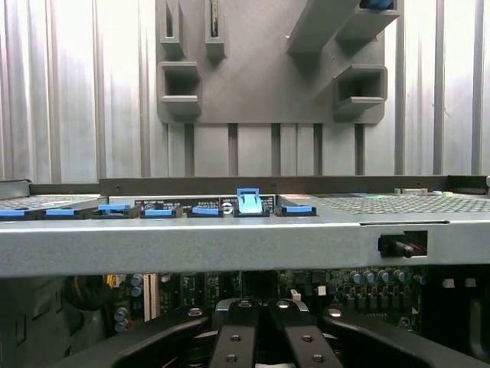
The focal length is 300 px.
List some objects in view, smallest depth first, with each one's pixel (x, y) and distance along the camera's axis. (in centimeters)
1. gray tool holder panel: [67, 247], 10.4 cm
2. blue latch: [53, 211], 12.5 cm
3. blue latch: [149, 212], 12.8 cm
4. blue latch: [102, 207], 12.9 cm
5. blue latch: [195, 210], 13.0 cm
6. blue latch: [298, 209], 13.3 cm
7. blue latch: [249, 202], 14.3 cm
8. gray tool holder panel: [222, 61], 26.7 cm

